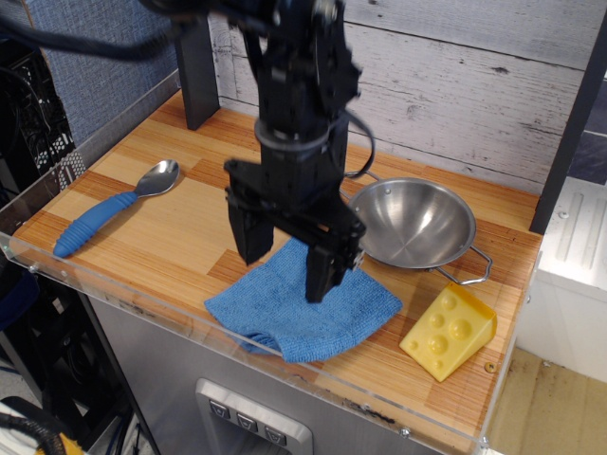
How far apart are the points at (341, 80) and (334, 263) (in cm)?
10.3
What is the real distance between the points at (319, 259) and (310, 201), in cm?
3.3
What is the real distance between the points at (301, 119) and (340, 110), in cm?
2.5
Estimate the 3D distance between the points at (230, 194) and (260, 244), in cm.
4.5
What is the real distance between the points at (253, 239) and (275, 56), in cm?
12.8
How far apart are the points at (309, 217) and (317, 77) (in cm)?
8.2
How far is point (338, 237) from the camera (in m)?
0.322
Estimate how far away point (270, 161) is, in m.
0.316
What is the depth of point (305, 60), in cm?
28.9
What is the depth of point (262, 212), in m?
0.356
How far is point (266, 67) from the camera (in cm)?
28.1
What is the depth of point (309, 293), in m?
0.352
